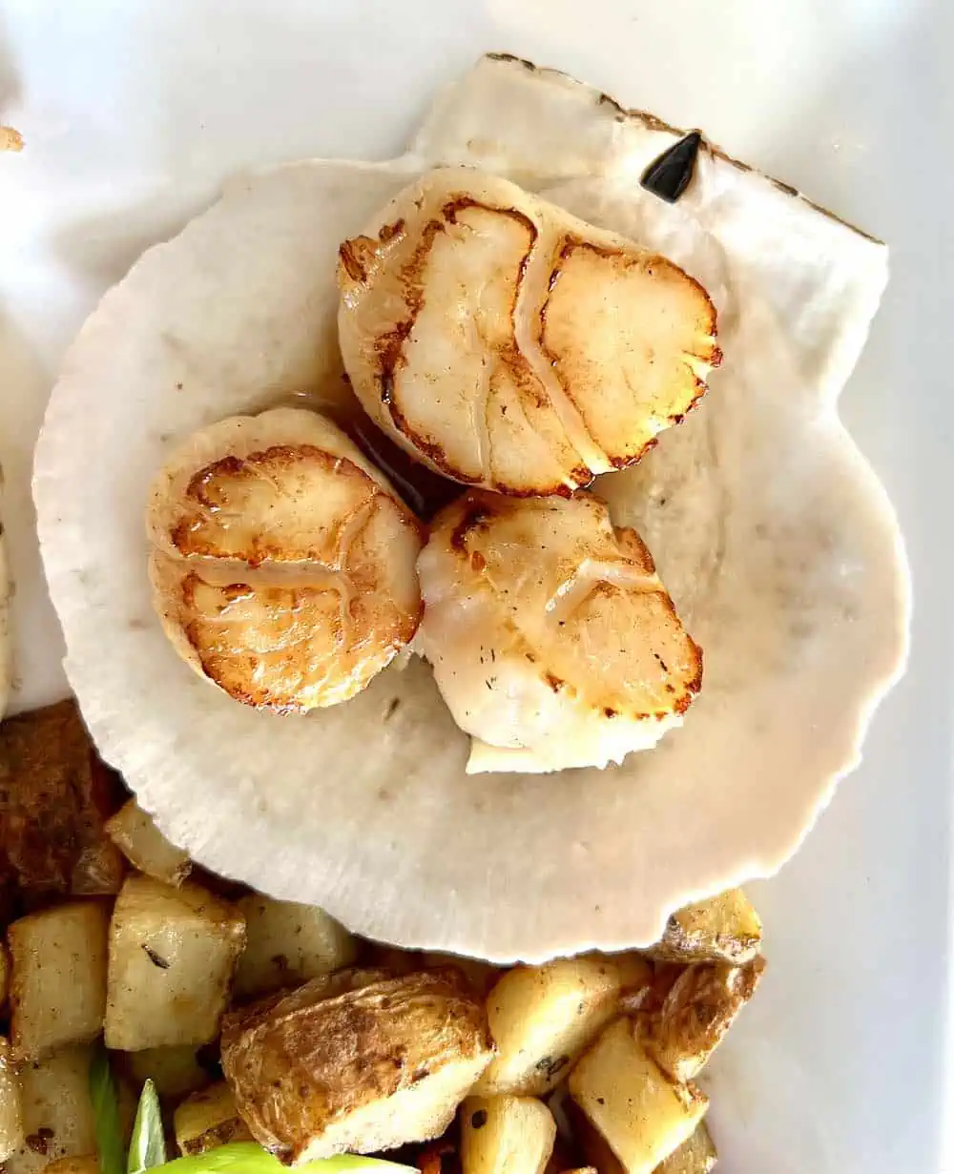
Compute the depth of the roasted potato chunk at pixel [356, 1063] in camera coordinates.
It's 26.3 centimetres away.
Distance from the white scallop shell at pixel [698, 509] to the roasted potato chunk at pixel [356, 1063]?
It's about 9.4 centimetres.
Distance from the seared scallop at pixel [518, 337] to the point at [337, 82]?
About 5.2 centimetres, straight-line.
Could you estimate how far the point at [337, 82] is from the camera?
The camera is 25.7 centimetres from the point at [337, 82].
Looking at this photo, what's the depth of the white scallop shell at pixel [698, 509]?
Around 26.1 centimetres.
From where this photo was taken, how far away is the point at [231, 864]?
About 26.1 centimetres.
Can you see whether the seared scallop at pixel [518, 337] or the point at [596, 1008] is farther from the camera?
I think the point at [596, 1008].
